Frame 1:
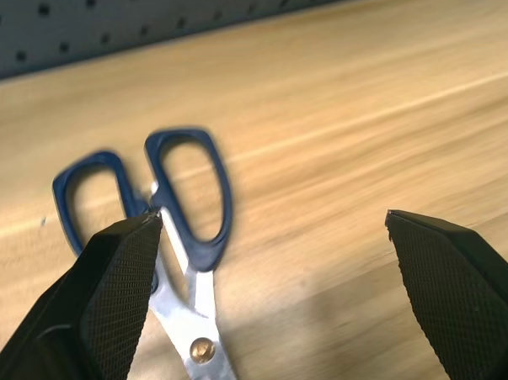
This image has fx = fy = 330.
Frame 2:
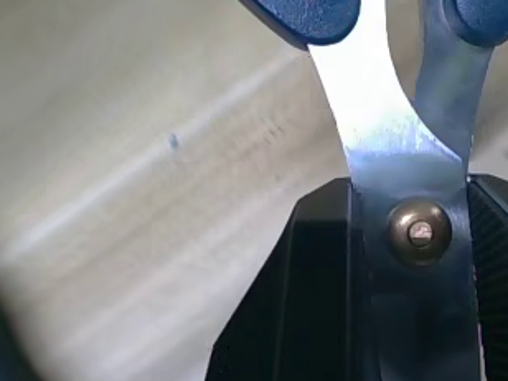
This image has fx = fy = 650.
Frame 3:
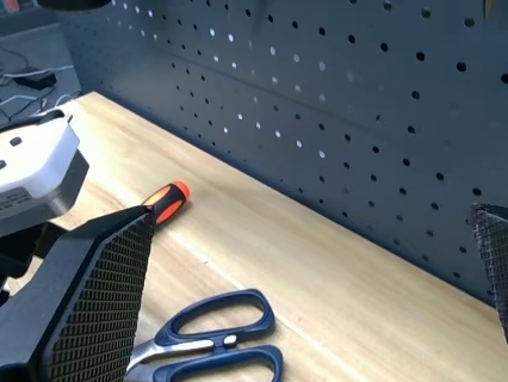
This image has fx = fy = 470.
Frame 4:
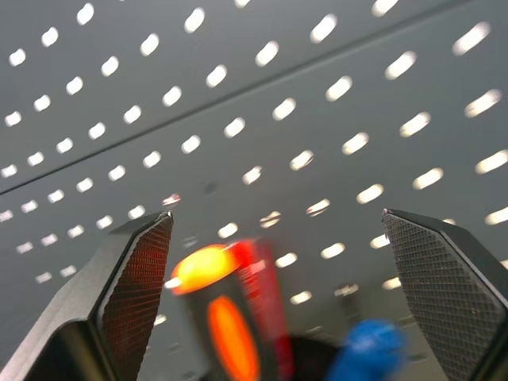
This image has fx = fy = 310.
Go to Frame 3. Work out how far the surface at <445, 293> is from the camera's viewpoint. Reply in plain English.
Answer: That's 360 mm.
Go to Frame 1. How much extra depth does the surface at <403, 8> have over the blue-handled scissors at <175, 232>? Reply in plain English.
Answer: About 89 mm further away.
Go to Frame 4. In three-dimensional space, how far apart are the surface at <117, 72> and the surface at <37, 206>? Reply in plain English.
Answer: They're about 115 mm apart.
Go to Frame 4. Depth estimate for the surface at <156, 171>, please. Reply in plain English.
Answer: The depth is 188 mm.
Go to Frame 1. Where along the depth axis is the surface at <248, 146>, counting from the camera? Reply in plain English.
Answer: Somewhere near 191 mm.
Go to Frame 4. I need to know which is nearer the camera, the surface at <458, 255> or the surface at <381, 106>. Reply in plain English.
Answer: The surface at <458, 255> is nearer.
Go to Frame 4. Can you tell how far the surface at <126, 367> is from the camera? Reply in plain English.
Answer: The camera is 67 mm from the surface at <126, 367>.
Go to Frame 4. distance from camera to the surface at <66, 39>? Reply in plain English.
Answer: 177 mm from the camera.
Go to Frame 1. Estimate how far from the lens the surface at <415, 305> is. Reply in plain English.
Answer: It's 90 mm away.
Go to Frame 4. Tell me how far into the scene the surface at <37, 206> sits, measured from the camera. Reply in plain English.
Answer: I'd say 217 mm.
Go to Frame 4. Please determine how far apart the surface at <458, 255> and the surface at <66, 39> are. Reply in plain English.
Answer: About 213 mm.
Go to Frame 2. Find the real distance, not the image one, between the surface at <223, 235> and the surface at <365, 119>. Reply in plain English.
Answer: Somewhere around 90 mm.
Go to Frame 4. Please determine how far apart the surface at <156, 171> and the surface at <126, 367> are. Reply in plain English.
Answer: Best guess: 135 mm.
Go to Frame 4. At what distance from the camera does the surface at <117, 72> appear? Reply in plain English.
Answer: Its depth is about 176 mm.
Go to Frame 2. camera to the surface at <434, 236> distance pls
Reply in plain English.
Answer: 91 mm or so.
